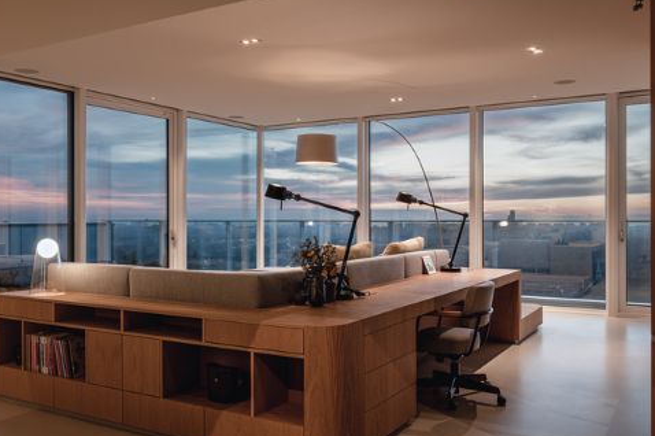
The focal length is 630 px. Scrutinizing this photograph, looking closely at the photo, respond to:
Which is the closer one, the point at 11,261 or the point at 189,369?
the point at 189,369

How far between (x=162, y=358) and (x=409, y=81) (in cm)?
426

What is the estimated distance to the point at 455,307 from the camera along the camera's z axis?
585 cm

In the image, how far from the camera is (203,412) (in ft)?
10.9

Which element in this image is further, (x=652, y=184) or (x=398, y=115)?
(x=398, y=115)

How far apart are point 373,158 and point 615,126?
312 cm

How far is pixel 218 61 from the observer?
579cm

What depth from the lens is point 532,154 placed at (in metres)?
8.08

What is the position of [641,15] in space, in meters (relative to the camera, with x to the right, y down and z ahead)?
(2.27, -1.46, 4.58)

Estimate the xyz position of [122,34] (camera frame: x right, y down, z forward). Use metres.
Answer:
(-1.63, -1.45, 4.94)

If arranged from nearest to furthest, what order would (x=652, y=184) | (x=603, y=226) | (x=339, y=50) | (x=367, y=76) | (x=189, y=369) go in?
(x=652, y=184)
(x=189, y=369)
(x=339, y=50)
(x=367, y=76)
(x=603, y=226)

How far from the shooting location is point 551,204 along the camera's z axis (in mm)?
8009

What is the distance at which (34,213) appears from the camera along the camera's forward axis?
6.69 m

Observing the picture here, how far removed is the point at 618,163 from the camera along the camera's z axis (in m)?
7.51

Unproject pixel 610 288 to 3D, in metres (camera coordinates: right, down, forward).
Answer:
(3.39, 0.85, 7.59)

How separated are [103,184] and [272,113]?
248cm

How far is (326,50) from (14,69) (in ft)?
10.6

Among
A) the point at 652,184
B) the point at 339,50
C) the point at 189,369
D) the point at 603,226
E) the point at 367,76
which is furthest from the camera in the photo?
the point at 603,226

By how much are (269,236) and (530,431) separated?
6927 mm

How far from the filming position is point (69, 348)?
3917 millimetres

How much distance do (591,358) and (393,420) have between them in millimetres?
2616

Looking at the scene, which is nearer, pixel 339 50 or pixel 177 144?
pixel 339 50

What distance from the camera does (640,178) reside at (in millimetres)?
7444
